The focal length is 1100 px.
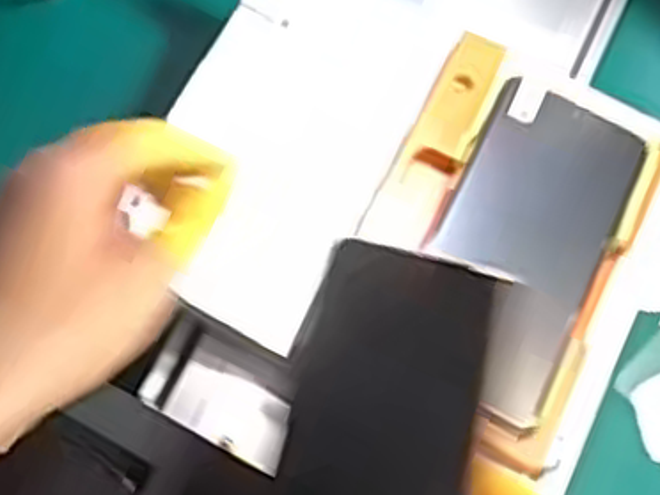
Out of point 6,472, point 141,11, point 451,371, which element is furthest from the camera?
point 141,11

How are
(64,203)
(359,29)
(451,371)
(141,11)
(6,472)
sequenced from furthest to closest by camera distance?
(141,11), (359,29), (6,472), (451,371), (64,203)

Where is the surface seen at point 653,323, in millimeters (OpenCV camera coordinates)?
(176, 41, 665)

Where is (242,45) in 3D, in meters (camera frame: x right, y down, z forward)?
(-0.045, -0.102, 0.552)

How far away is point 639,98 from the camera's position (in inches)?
27.45

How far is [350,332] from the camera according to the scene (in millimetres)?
408

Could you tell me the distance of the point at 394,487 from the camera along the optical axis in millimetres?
396

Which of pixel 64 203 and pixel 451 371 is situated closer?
pixel 64 203

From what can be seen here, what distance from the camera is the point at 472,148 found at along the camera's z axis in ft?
1.777

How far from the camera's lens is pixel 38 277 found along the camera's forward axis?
32.8 centimetres

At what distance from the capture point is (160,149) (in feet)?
1.191

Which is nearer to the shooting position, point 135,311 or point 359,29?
point 135,311

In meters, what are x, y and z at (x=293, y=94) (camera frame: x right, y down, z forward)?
(-0.019, -0.077, 0.557)

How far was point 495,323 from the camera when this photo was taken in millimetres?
406

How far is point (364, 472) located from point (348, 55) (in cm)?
24.7

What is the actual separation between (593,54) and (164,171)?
35.7 cm

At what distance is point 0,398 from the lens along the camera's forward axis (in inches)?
12.62

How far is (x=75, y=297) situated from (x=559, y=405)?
0.846 feet

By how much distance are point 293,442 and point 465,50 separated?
240mm

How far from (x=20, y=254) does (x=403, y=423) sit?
150 mm

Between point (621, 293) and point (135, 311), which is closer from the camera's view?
point (135, 311)

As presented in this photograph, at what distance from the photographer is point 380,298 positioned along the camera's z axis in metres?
0.409

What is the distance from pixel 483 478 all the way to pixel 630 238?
0.192m
